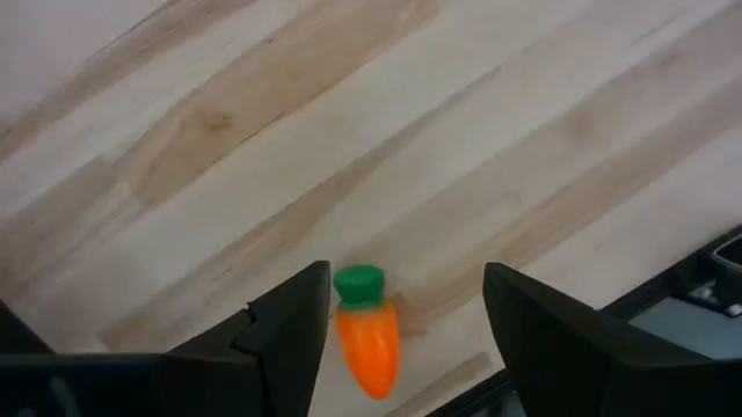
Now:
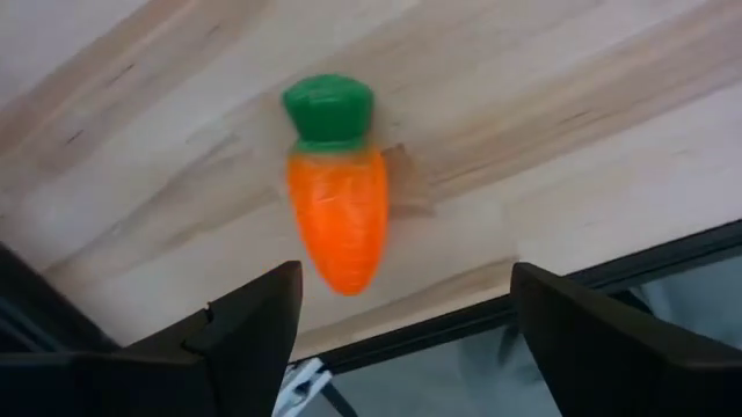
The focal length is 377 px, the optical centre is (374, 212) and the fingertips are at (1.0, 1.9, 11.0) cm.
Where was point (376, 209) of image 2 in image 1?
[392, 337]
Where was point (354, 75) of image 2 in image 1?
[371, 262]
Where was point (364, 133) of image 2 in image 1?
[381, 295]
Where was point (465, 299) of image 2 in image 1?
[457, 389]
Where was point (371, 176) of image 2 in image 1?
[387, 318]
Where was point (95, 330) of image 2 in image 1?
out of view
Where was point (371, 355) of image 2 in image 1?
out of view
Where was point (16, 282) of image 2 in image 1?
out of view
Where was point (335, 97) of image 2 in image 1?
[365, 281]
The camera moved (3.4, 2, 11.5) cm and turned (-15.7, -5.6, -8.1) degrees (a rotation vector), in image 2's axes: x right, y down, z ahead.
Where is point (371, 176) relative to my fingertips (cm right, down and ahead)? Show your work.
Match in image 1: (387, 318)
Lens distortion: small
Without the rotation = (387, 318) rotated by (15.7, 5.6, 8.1) degrees = (416, 216)
Disparity in x = 416 - 371 = 45 px
Pixels from centre = 416 - 374 = 42 px
Depth = (focal length * move right - pixels from centre * move ahead) / disparity = (377 * 3.4 - 42 * 11.5) / 45 = (1281.8 - 483) / 45 = 798.8 / 45 = 17.8 cm
Right of the camera = (x - centre x) * depth / focal length = (371 - 374) * 17.8 / 377 = -0.1 cm
Down from the camera = (y - centre y) * depth / focal length = (176 - 212) * 17.8 / 377 = -1.7 cm
From the fingertips = (right, down, depth) - fingertips = (-0.1, -1.7, 17.8) - (1.0, 1.9, 11.0) = (-1.1, -3.6, 6.8) cm
If I closed now, would that point be between the fingertips? no
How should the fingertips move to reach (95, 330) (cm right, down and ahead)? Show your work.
Match in image 1: out of view, so can't triangulate
Estimated depth ~ 25.2 cm
Right of the camera ~ -18.9 cm
Down from the camera ~ 8.0 cm
From the fingertips = (right, down, depth) - fingertips = (-18.9, 8.0, 25.2) - (1.0, 1.9, 11.0) = (-19.9, 6.1, 14.2) cm
If I closed now, would that point be between the fingertips? no
